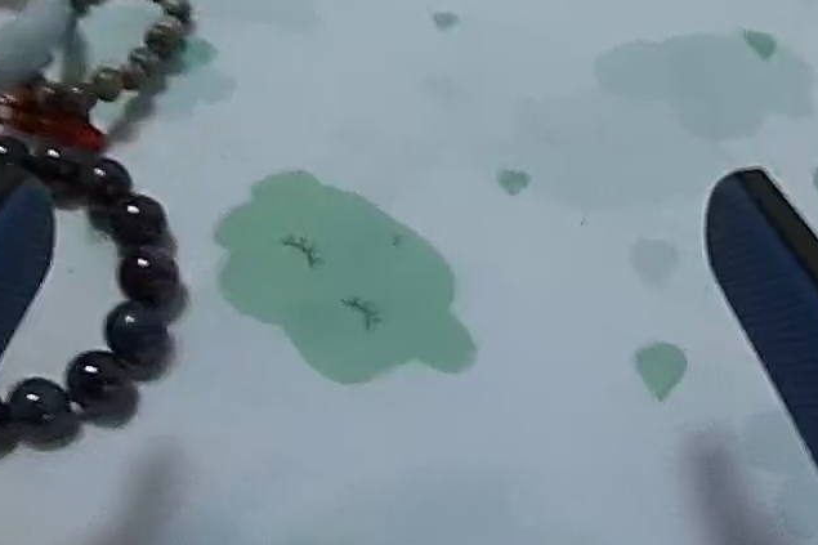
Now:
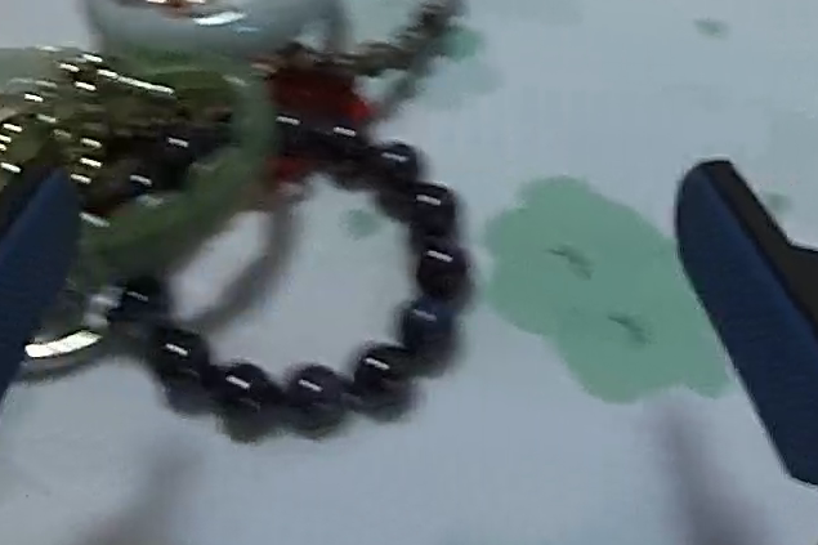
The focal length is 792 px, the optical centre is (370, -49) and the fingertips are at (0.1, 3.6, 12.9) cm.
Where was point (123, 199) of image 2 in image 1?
out of view
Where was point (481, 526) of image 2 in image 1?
[232, 514]
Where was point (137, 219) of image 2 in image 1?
out of view
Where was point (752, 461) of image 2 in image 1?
[493, 429]
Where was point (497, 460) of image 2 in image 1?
[231, 450]
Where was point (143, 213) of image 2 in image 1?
out of view
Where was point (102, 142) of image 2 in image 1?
out of view
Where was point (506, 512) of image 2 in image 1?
[245, 499]
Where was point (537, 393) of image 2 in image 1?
[275, 381]
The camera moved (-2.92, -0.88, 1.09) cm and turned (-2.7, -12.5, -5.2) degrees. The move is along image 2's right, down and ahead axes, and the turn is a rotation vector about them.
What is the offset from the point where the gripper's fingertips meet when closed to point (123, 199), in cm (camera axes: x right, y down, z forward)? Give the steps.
Match in image 1: out of view, so can't triangulate
Depth by eye ≈ 16.7 cm
Right of the camera ≈ -5.6 cm
Down from the camera ≈ 5.6 cm
From the fingertips = (right, down, depth) − fingertips = (-5.6, 5.6, 16.7) − (0.1, 3.6, 12.9) = (-5.7, 2.0, 3.8) cm
Between the fingers? no
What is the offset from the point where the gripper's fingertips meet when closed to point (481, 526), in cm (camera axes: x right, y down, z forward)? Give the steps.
Match in image 1: (232, 514)
Lens distortion: too large to triangulate
Depth by eye ≈ 11.9 cm
Right of the camera ≈ 2.1 cm
Down from the camera ≈ 10.8 cm
From the fingertips = (right, down, depth) − fingertips = (2.1, 10.8, 11.9) − (0.1, 3.6, 12.9) = (2.0, 7.2, -1.0) cm
Between the fingers? no
